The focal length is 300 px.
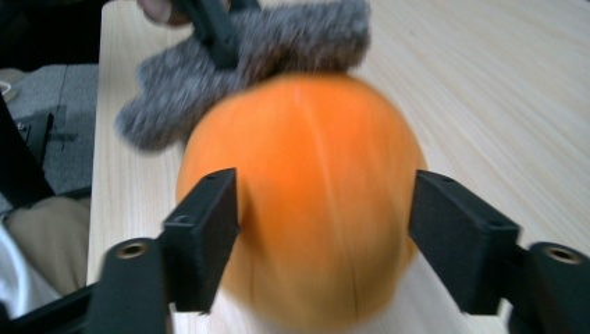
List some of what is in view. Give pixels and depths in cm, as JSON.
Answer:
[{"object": "cloth", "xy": [278, 48], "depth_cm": 13.7}]

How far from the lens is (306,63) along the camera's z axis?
14.1 centimetres

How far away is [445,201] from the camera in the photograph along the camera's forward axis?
0.081 m

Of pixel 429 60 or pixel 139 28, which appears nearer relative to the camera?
pixel 429 60

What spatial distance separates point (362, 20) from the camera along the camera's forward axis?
130mm

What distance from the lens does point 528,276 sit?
0.061 metres

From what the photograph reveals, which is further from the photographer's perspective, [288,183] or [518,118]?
[518,118]

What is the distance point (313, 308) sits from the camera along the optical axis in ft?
0.376

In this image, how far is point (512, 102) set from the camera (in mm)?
275

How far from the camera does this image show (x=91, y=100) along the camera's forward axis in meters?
1.304

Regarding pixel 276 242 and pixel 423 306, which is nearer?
pixel 276 242

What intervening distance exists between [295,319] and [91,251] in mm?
152

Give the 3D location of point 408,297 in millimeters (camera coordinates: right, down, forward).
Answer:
(65, 75, 173)

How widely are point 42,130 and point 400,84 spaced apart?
140.3 centimetres

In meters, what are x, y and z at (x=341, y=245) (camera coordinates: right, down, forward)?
(0.017, 0.029, 0.111)

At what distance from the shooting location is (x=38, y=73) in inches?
56.20

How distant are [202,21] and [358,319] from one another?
152mm

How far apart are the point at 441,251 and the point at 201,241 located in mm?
64
